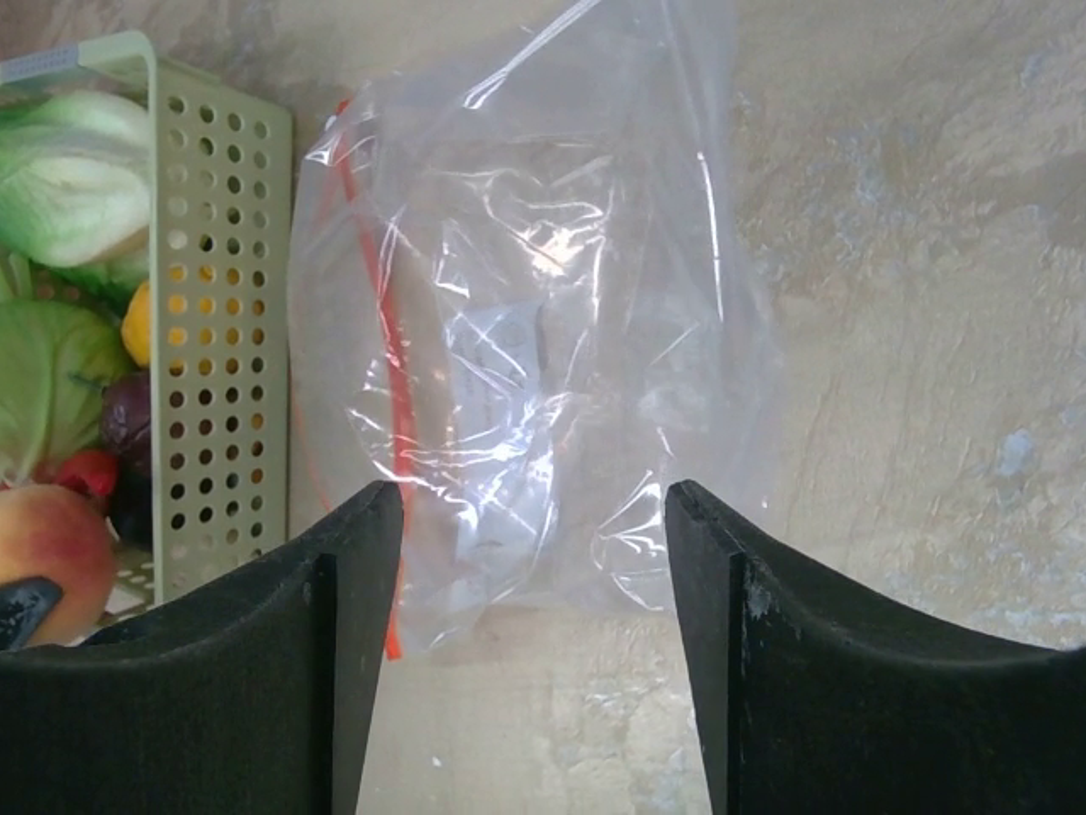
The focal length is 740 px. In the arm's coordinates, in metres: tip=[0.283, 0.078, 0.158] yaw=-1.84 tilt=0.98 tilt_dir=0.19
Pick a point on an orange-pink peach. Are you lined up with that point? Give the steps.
Orange-pink peach: at (29, 533)
Spot straight below the gripper: (754, 441)
Offset right in the picture ≈ -0.286 m
Offset up in the picture ≈ -0.046 m
Picture right, in the arm's axes = (cos(yaw), sin(yaw)) = (cos(-1.84), sin(-1.84)) = (-0.266, -0.964)
Picture up, in the arm's axes = (-sin(yaw), cos(yaw)) = (0.964, -0.266)
Move = offset right × picture right + offset up × picture up = -0.286 × (-0.266, -0.964) + (-0.046) × (0.964, -0.266) = (0.032, 0.288) m
New position = tip + move = (0.283, 0.078) + (0.032, 0.288) = (0.315, 0.366) m
Length of the move = √(0.032² + 0.288²) = 0.290 m
Lined up (within 0.02 m)? 0.290 ≥ 0.02, so no
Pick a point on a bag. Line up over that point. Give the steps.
Bag: at (533, 352)
Spot straight below the gripper: (754, 441)
Offset right in the picture ≈ -0.096 m
Offset up in the picture ≈ 0.035 m
Picture right, in the arm's axes = (cos(yaw), sin(yaw)) = (cos(-1.84), sin(-1.84)) = (-0.266, -0.964)
Picture up, in the arm's axes = (-sin(yaw), cos(yaw)) = (0.964, -0.266)
Move = offset right × picture right + offset up × picture up = -0.096 × (-0.266, -0.964) + 0.035 × (0.964, -0.266) = (0.059, 0.083) m
New position = tip + move = (0.283, 0.078) + (0.059, 0.083) = (0.342, 0.161) m
Length of the move = √(0.059² + 0.083²) = 0.102 m
Lined up already (within 0.02 m)? 0.102 ≥ 0.02, so no
